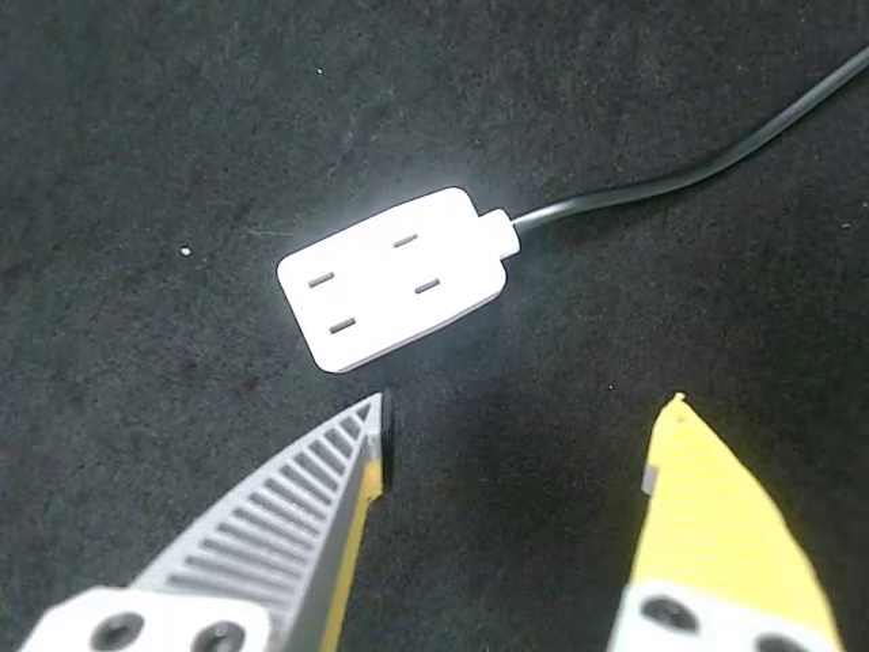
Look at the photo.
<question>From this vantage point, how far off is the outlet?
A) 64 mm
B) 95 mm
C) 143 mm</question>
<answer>C</answer>
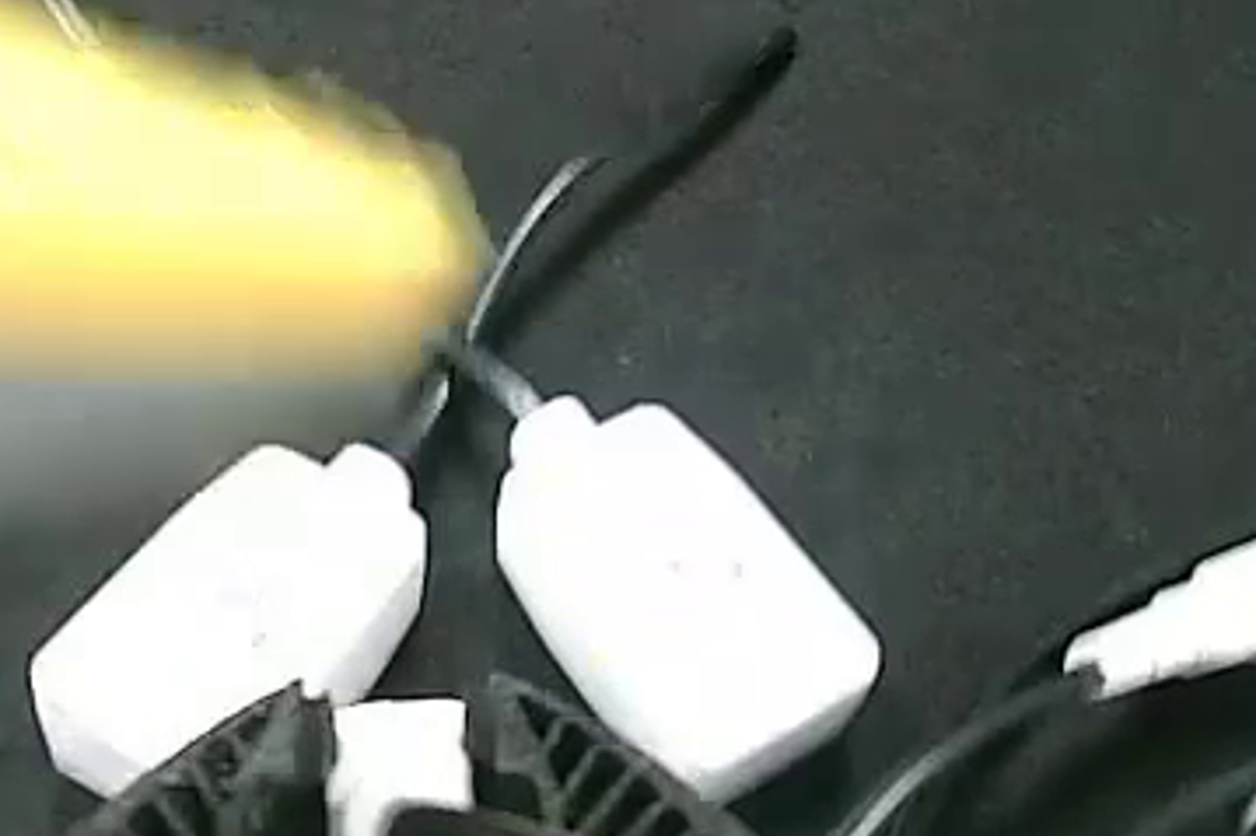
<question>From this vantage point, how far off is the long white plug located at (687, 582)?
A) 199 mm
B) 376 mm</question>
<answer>A</answer>
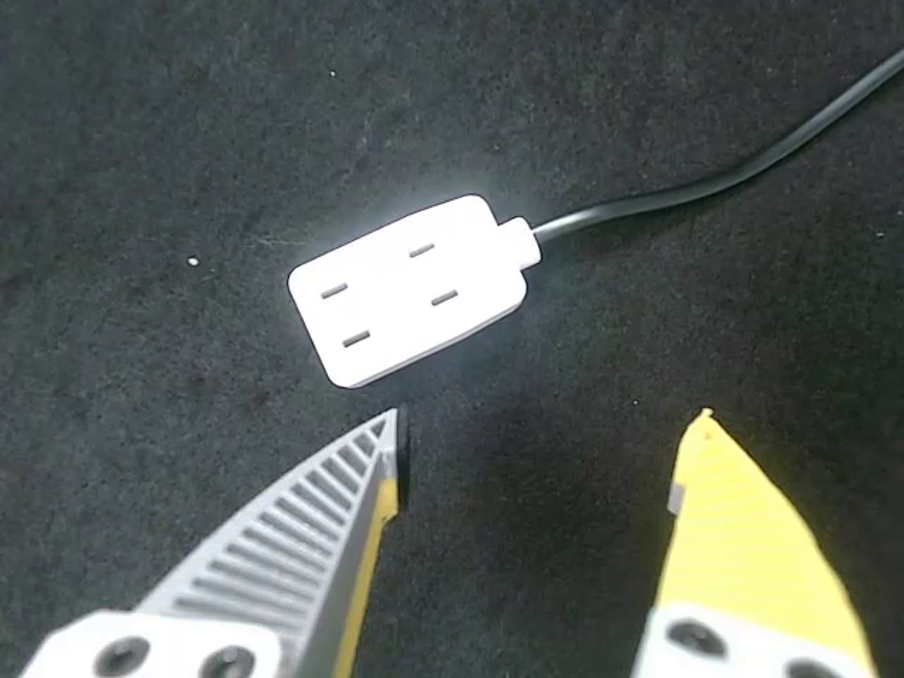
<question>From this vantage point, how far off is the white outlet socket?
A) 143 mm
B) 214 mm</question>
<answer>A</answer>
